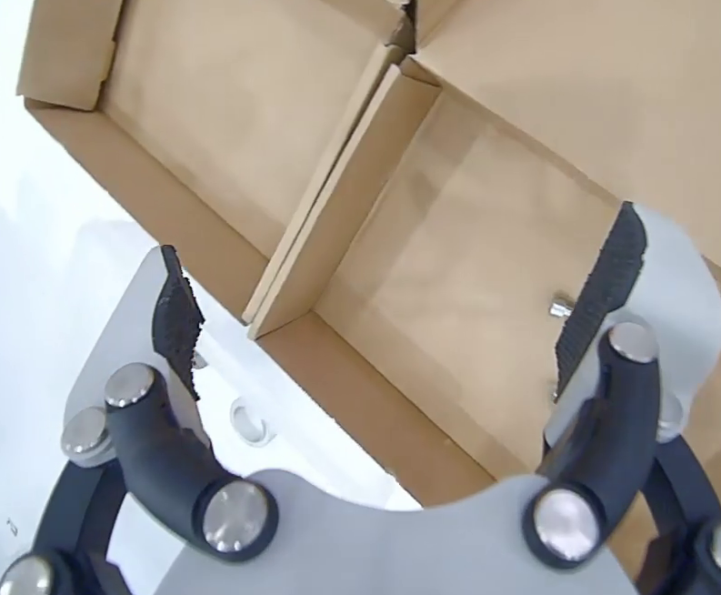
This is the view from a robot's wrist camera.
closer to camera (the spot at pixel x=226, y=569 vs the spot at pixel x=136, y=193) - the spot at pixel x=226, y=569
viewer distance to the spot at pixel x=521, y=335 - 28.7 cm
the spot at pixel x=491, y=396 camera depth - 31.2 cm
